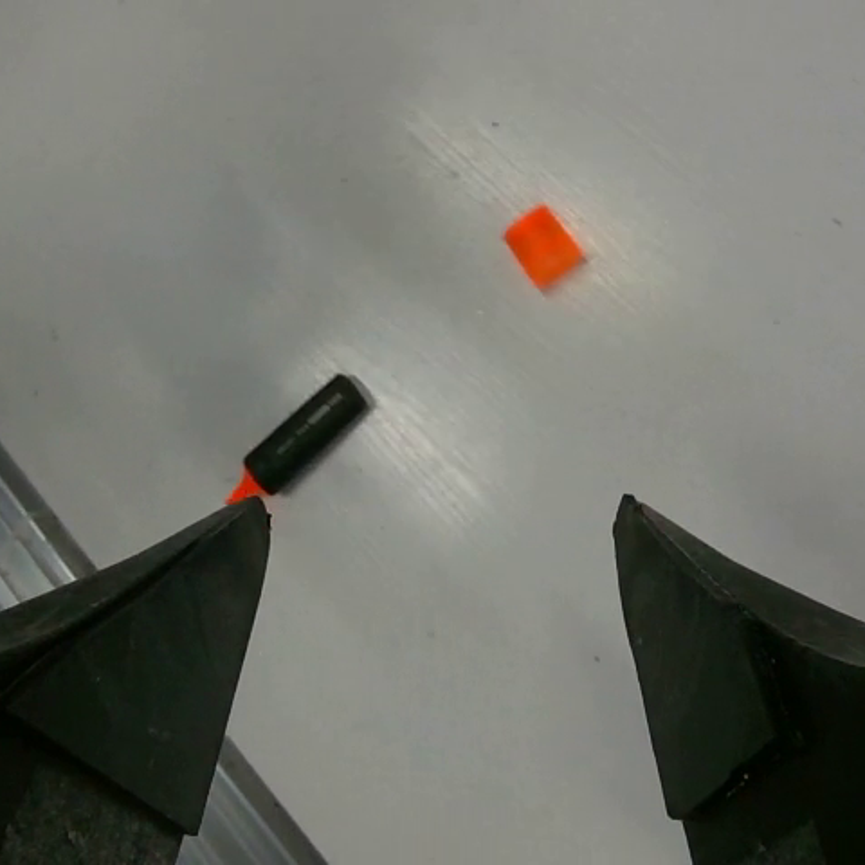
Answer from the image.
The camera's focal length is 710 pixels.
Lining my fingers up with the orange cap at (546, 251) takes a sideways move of 4.4cm to the right.
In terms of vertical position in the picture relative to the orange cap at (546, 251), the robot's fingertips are further down.
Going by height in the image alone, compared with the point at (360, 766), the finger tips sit higher.
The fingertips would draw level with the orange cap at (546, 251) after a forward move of 19.8cm.
